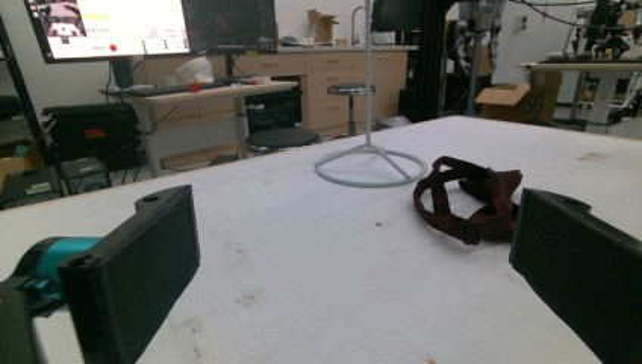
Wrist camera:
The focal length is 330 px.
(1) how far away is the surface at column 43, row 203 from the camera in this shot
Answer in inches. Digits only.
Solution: 13.3
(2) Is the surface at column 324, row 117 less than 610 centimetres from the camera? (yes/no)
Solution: yes
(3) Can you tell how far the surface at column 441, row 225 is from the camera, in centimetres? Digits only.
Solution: 25.2
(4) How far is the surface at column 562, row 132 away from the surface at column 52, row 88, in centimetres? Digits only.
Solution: 299.7
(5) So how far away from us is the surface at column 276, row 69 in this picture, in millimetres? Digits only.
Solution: 2668
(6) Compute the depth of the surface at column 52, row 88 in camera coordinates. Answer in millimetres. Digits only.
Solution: 2336
